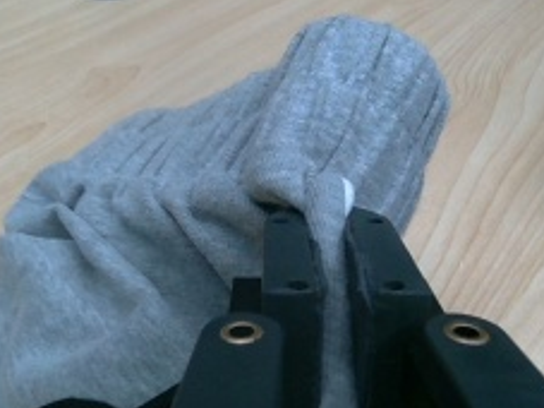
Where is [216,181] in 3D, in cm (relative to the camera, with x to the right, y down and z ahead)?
(-1.7, -0.7, 16.4)

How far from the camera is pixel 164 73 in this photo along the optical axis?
315 mm

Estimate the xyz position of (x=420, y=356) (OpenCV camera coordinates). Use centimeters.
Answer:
(2.1, 2.1, 7.2)

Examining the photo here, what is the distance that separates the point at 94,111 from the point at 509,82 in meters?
0.254

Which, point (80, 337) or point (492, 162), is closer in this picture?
point (80, 337)

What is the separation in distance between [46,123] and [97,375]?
17.0 cm

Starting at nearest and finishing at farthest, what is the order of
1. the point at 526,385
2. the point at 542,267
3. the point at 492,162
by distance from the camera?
the point at 526,385 < the point at 542,267 < the point at 492,162

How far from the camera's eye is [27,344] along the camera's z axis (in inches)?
6.81

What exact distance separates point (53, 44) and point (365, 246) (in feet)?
0.968

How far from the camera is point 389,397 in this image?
82mm

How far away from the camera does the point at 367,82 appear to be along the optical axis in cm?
15.7

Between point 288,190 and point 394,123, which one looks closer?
point 288,190

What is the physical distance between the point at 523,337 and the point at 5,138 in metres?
0.271

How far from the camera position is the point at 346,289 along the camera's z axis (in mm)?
98

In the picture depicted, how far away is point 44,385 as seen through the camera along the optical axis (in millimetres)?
162

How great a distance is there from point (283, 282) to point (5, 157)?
9.13 inches

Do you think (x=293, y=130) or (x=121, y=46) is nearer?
(x=293, y=130)

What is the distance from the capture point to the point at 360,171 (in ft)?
0.469

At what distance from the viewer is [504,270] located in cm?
24.5

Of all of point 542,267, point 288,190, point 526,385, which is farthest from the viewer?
point 542,267

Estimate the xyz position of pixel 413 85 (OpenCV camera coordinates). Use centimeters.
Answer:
(4.3, -3.6, 16.1)

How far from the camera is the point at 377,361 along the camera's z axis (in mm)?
81

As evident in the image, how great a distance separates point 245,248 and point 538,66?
28.4 centimetres
